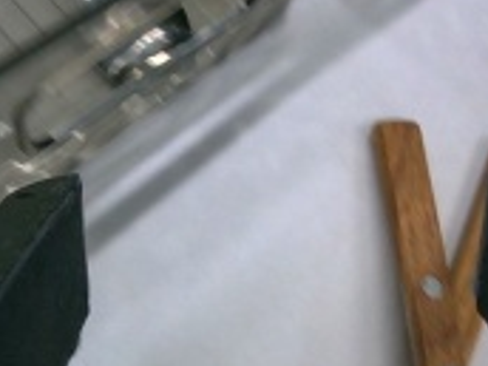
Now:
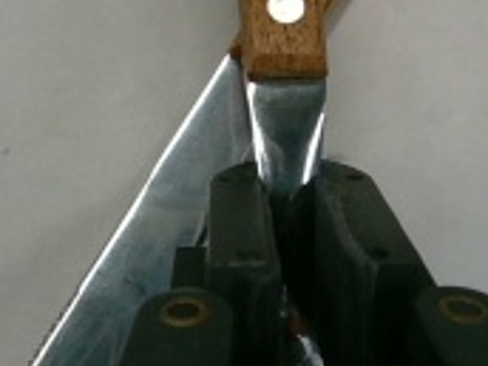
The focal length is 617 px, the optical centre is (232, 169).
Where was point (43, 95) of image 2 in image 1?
out of view
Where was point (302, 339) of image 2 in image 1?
out of view
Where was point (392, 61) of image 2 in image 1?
out of view
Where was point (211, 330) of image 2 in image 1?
on the gripper
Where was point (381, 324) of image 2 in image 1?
on the gripper
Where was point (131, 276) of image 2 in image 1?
out of view
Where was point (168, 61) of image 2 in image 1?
out of view
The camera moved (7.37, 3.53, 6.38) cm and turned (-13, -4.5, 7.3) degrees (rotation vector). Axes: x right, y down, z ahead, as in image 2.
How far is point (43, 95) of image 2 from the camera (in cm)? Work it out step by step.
Match in image 1: out of view, so can't triangulate
Depth by eye ≈ 12.0 cm
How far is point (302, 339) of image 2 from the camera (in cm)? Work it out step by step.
Match in image 1: out of view, so can't triangulate
Depth by eye ≈ 8.7 cm
